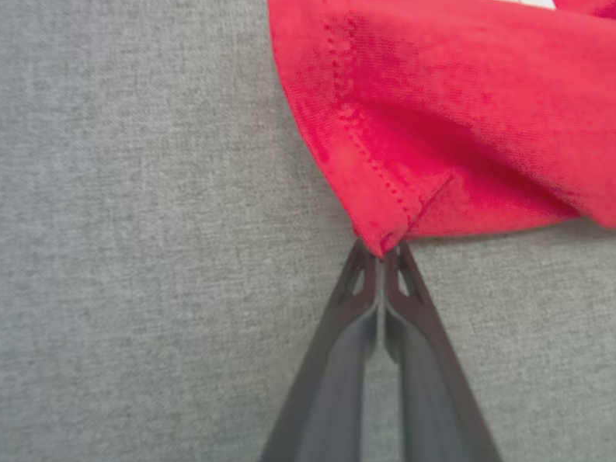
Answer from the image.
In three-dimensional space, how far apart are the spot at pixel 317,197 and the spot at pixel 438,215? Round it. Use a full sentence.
distance from the spot at pixel 317,197 to the spot at pixel 438,215 is roughly 4 cm
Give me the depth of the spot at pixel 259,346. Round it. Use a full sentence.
Seen from the camera, the spot at pixel 259,346 lies at a depth of 10 cm.
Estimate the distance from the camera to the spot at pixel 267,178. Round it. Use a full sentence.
Along the camera's viewing axis, the spot at pixel 267,178 is 11 cm out.
